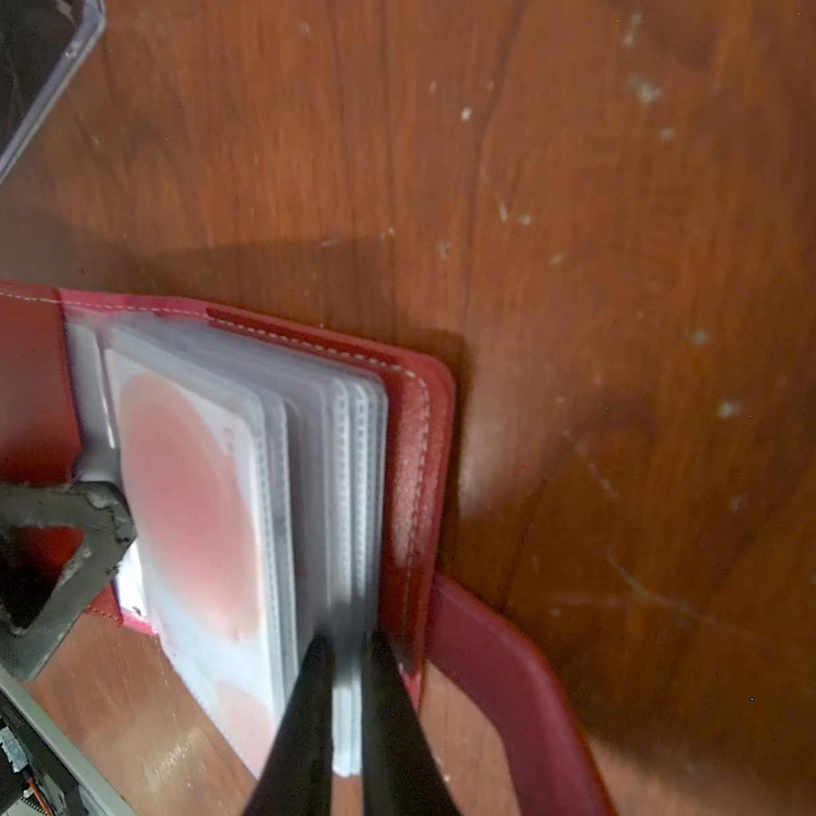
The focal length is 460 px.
Would the red-circle card seen at x=187, y=480 have to move rightward in the picture to reach its centre? Answer in JSON.
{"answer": "yes"}
Does the red-circle card seen at x=187, y=480 come after or before the image centre in a left-to-right scan? Answer in JSON.
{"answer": "before"}
